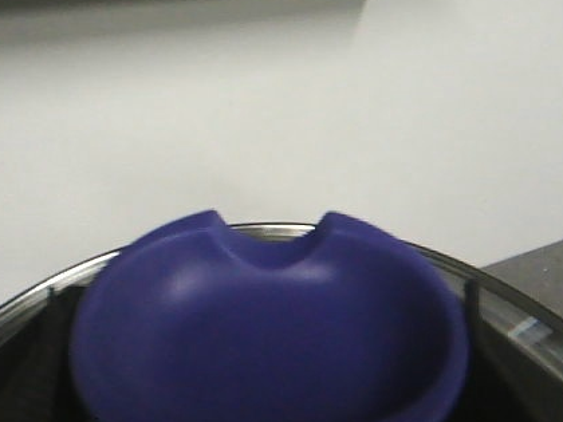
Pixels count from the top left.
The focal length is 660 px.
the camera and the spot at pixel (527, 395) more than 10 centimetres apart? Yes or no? No.
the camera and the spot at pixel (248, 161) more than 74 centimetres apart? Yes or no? No.
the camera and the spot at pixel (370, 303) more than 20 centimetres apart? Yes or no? No.
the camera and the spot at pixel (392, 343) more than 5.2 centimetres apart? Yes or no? Yes.
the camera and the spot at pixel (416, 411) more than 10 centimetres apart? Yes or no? No.
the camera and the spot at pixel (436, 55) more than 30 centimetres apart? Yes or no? Yes.
